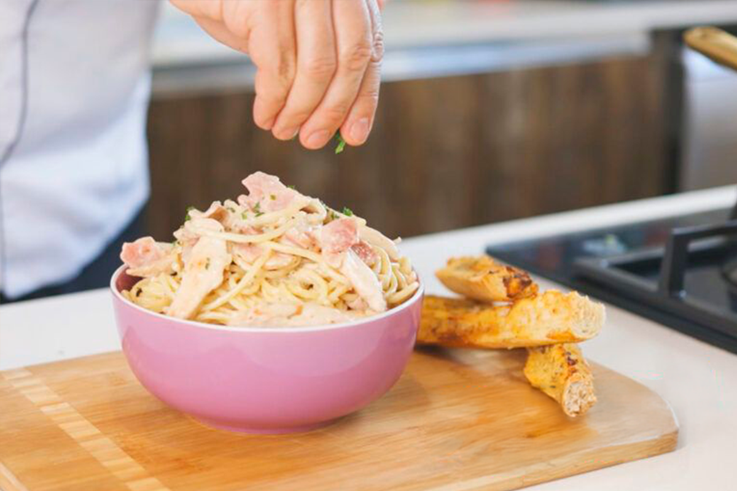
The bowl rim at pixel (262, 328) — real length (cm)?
About 16.2 centimeters.
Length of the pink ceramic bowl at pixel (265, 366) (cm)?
About 14.6 centimeters, I think.
